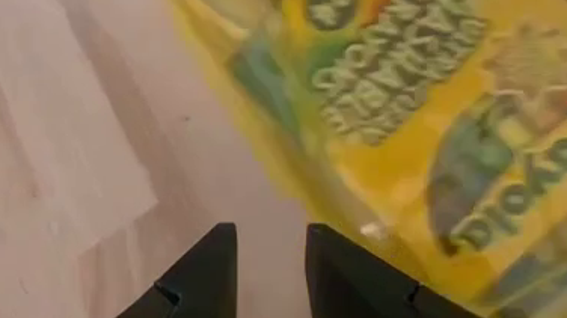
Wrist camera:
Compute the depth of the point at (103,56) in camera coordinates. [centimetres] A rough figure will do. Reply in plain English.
Maybe 21 centimeters.
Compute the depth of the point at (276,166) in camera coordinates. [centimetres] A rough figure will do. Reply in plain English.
Maybe 18 centimeters.
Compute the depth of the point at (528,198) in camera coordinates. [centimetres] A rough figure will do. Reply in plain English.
Maybe 15 centimeters.
